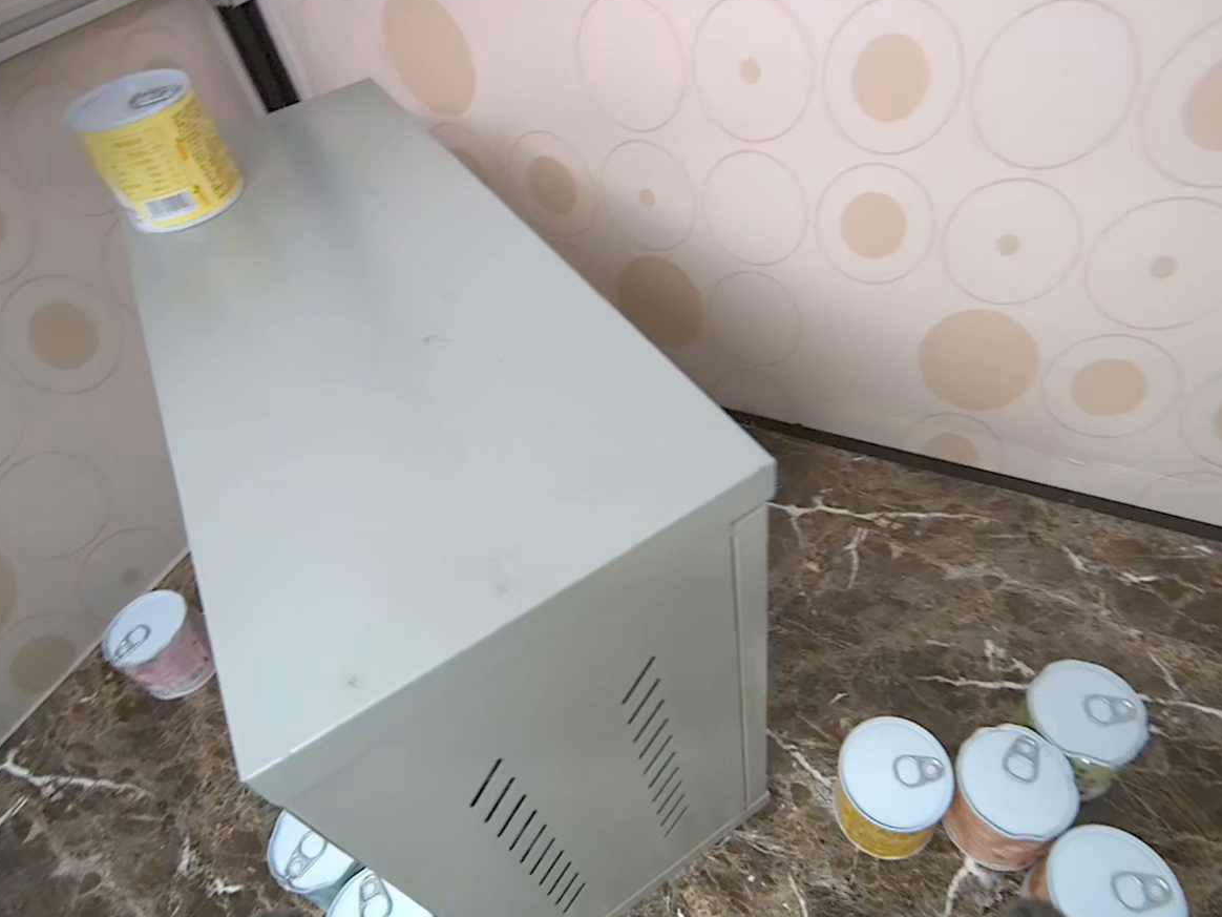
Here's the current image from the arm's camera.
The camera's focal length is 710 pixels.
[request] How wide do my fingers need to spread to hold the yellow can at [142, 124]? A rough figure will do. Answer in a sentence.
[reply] The yellow can at [142, 124] has a width of 72 mm.
